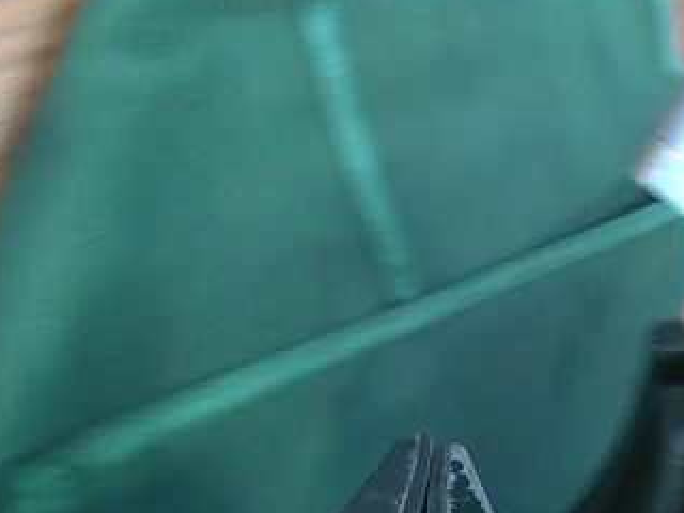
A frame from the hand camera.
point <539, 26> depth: 28.1 cm.
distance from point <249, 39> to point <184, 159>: 3.5 cm.
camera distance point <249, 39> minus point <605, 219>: -8.3 cm.
